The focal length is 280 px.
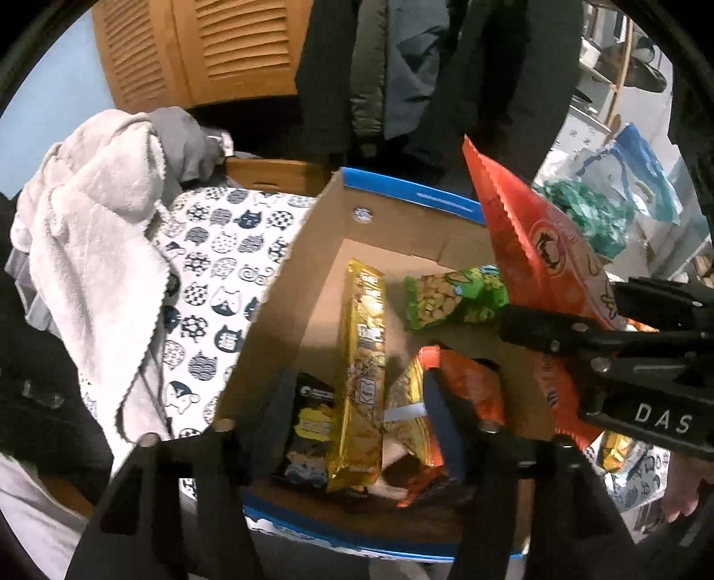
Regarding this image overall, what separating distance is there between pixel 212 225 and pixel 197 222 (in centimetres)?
3.0

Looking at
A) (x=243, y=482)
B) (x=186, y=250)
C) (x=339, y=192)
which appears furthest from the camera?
(x=186, y=250)

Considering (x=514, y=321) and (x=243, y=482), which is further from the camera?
(x=514, y=321)

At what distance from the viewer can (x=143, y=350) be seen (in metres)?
0.234

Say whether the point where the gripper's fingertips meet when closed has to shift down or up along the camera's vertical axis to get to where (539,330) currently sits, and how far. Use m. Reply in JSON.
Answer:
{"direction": "up", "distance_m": 0.022}

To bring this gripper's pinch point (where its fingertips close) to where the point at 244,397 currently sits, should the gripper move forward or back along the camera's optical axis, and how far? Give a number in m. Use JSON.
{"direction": "forward", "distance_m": 0.048}

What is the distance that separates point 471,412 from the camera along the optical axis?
8.4 cm

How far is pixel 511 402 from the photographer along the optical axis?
0.712ft

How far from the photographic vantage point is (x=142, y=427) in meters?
0.198

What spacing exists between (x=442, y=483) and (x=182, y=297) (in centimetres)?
36.0

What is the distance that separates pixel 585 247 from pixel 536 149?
42.3 centimetres

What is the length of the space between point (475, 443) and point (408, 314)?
0.737 ft

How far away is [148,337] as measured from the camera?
244mm

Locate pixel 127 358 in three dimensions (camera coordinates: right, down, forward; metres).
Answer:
(-0.255, 0.064, 0.224)

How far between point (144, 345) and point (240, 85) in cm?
63.6

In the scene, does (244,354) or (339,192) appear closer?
(244,354)

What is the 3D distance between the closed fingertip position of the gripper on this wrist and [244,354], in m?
0.084

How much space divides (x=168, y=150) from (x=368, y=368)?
0.657 metres

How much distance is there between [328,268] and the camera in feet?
1.055

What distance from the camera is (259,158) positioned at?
0.717m

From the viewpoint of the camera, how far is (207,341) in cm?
29.4

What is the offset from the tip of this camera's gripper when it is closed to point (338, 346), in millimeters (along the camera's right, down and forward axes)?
(-17, 11, 144)

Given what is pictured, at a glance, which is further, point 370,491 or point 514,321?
point 370,491

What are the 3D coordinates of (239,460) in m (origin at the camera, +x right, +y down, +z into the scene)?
(-0.035, 0.048, 0.066)

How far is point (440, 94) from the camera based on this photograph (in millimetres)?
414

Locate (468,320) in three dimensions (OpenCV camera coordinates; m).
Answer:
(0.127, 0.022, 0.288)

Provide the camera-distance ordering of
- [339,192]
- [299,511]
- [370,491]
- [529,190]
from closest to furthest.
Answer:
[529,190] < [299,511] < [370,491] < [339,192]
